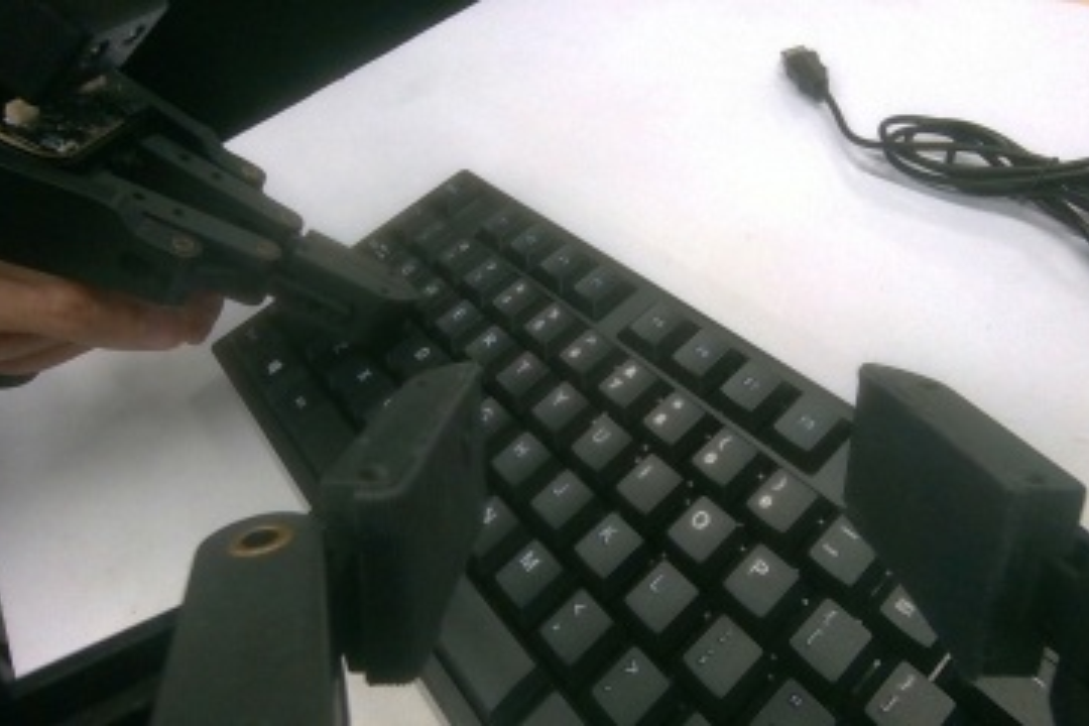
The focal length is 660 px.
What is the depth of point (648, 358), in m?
0.204
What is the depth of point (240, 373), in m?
0.240
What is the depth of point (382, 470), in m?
0.072
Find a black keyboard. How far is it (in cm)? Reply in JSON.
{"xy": [682, 597], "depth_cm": 15.4}
